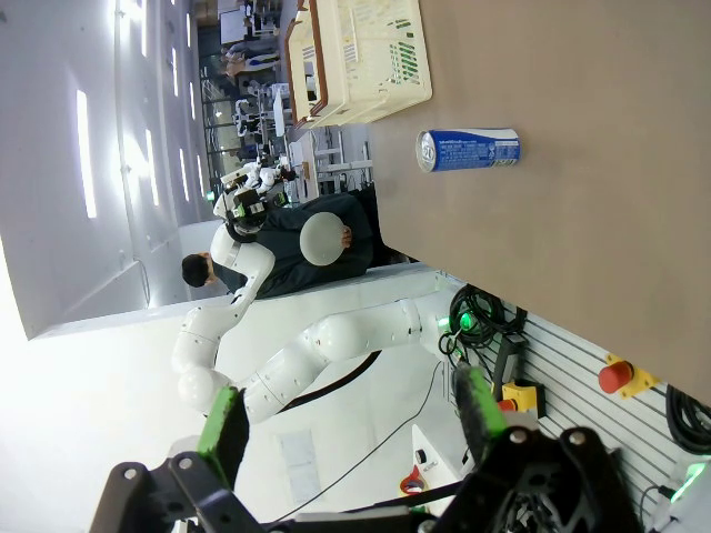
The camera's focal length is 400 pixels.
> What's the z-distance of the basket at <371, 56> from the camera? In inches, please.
approximately 24.5 in
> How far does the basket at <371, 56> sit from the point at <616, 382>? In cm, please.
approximately 62.8 cm
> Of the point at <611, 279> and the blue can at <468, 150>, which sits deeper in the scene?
the blue can at <468, 150>
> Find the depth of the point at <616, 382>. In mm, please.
approximately 422 mm
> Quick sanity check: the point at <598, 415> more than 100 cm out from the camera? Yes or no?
no
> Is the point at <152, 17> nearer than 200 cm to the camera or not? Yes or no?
no
